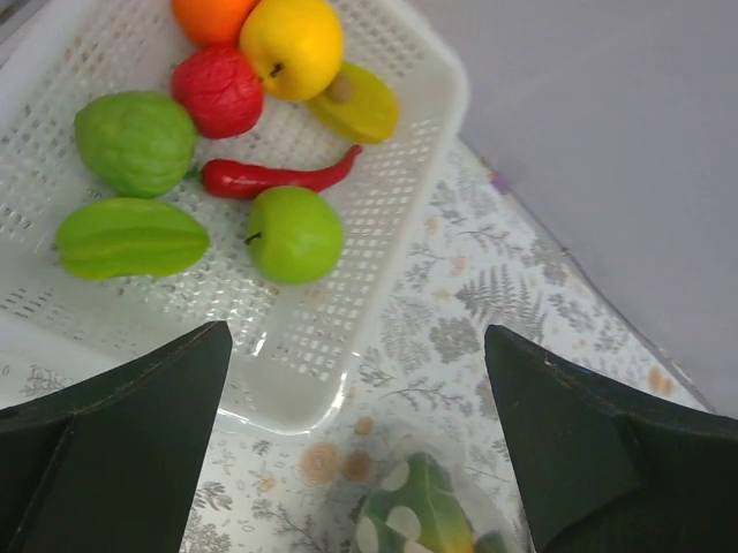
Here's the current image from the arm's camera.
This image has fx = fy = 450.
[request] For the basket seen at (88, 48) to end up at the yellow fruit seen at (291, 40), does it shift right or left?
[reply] Right
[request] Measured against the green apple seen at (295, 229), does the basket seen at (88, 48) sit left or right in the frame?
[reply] Left
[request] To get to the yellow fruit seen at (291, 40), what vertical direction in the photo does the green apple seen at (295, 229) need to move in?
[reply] Up
